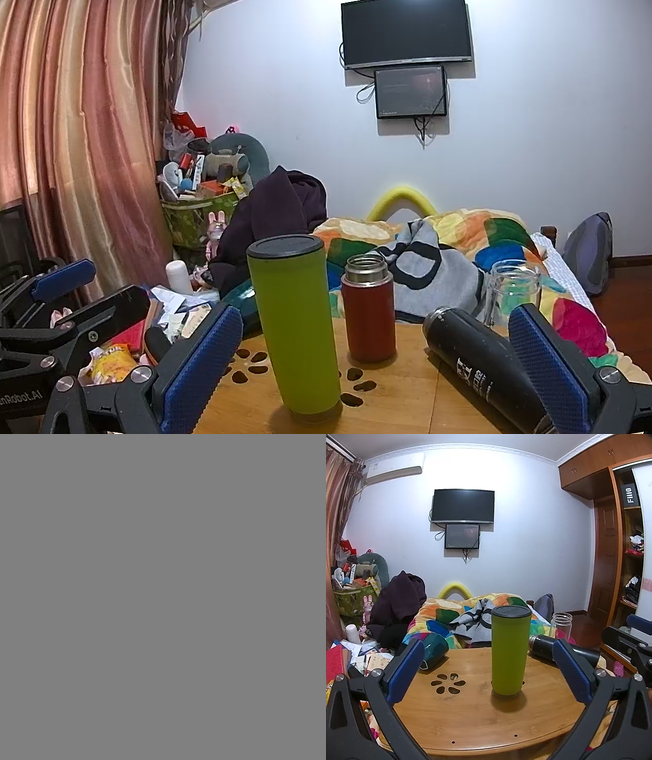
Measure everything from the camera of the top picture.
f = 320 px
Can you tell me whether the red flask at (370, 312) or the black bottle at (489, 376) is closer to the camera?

black bottle

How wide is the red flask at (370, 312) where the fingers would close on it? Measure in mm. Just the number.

58

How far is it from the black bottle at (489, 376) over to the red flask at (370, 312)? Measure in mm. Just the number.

150

